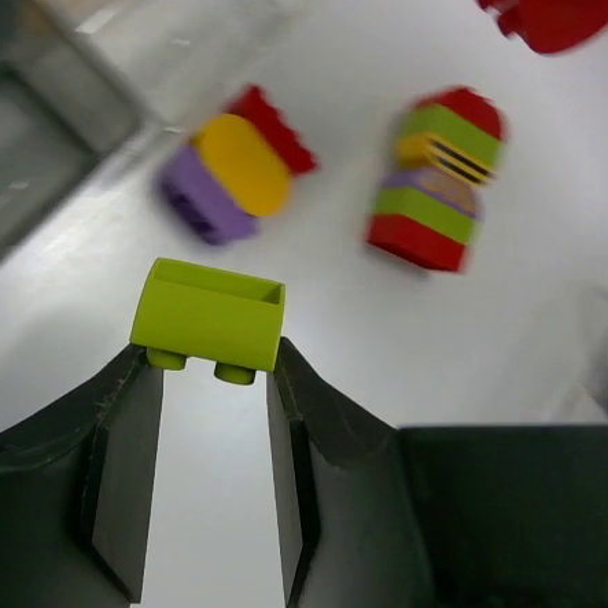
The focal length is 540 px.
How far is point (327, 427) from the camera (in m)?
0.082
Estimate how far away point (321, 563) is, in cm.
6.9
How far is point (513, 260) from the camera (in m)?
0.436
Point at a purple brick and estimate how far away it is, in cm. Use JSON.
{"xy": [198, 196], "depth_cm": 28.6}
